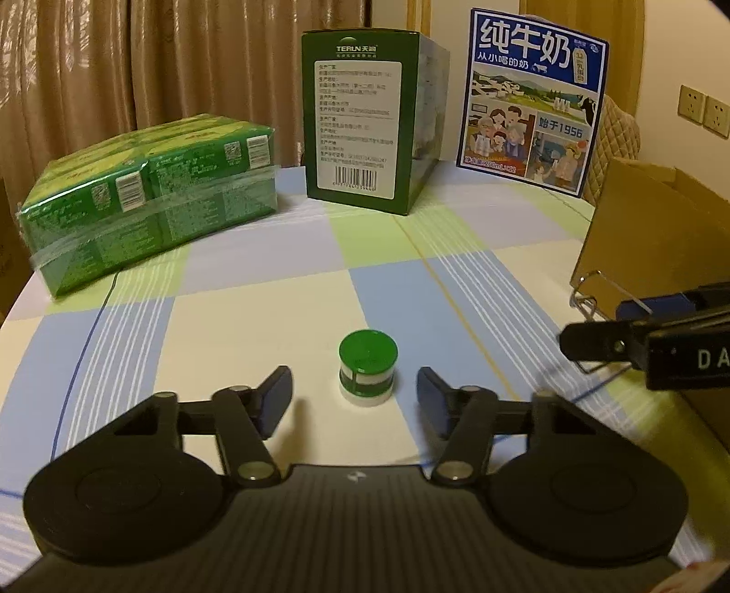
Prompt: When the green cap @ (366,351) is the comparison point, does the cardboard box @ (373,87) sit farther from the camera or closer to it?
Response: Farther.

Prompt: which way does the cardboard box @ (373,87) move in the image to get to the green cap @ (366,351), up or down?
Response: Down.

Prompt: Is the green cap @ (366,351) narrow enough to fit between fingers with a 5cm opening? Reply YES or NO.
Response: YES.

